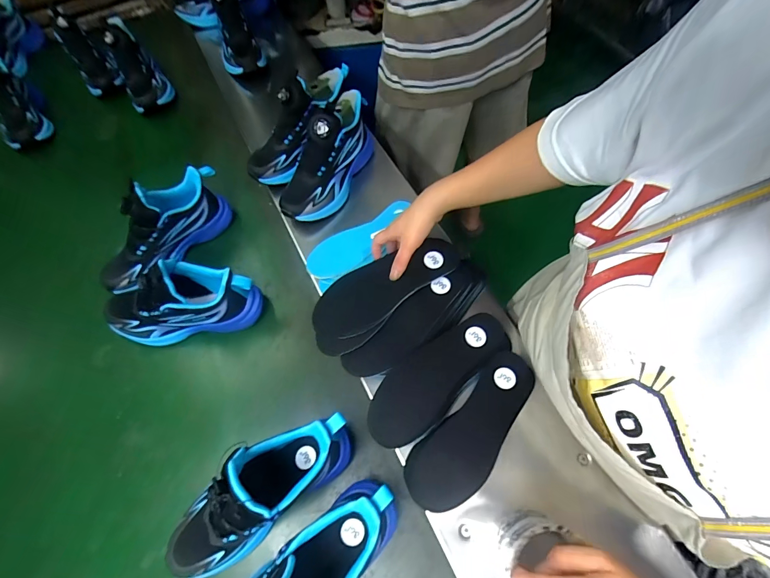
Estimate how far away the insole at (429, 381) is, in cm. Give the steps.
Edge pixels: (369, 433), (501, 324)
Actual span parallel to the image plane ~ 22.9 cm
Apparent span = sqrt((501 - 369)**2 + (433 - 324)**2) = 171 px
Focal length ~ 360 px
Distance from the camera = focal length * actual span / apparent span = 360 * 22.9 / 171 = 48.2 cm
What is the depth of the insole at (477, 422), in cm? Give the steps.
Edge pixels: (533, 372), (415, 502)
Actual span parallel to the image plane ~ 22.2 cm
Apparent span = sqrt((533 - 415)**2 + (502 - 372)**2) = 176 px
Distance from the camera = focal length * actual span / apparent span = 360 * 22.2 / 176 = 45.4 cm
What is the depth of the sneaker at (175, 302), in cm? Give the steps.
Edge pixels: (106, 321), (260, 289)
Actual span parallel to the image plane ~ 24.0 cm
Apparent span = sqrt((260 - 106)**2 + (321 - 289)**2) = 157 px
Distance from the camera = focal length * actual span / apparent span = 360 * 24.0 / 157 = 55.0 cm
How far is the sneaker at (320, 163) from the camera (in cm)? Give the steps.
Edge pixels: (357, 89), (305, 222)
Actual span parallel to the image plane ~ 24.8 cm
Apparent span = sqrt((357 - 305)**2 + (222 - 89)**2) = 143 px
Distance from the camera = focal length * actual span / apparent span = 360 * 24.8 / 143 = 62.4 cm
